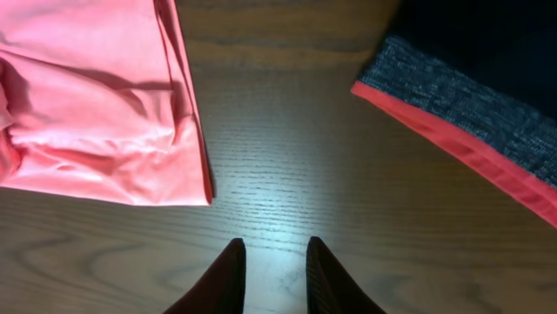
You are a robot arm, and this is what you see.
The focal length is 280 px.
Would the hand remain short of the hemmed pink cloth at 531,191 following a 48 mm forward move along its axis? (Y/N)
Y
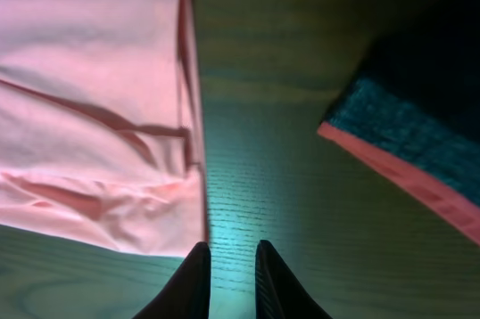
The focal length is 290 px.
Would the hand remain short of the hemmed pink cloth at 460,212 following a 200 mm forward move along its axis? (Y/N)
N
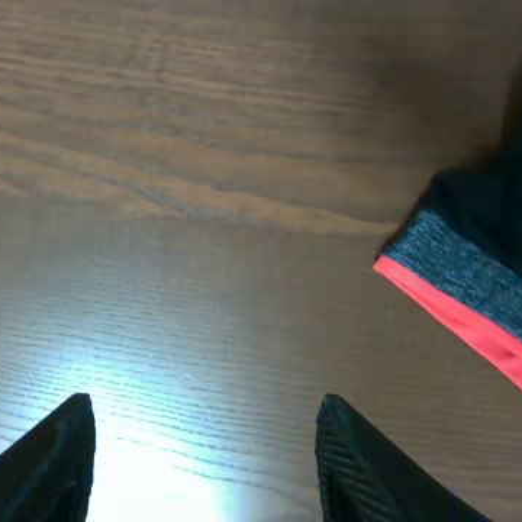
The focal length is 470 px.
Would the hand remain short of the hemmed pink cloth at 502,348 following a 340 mm forward move along its axis? (Y/N)
N
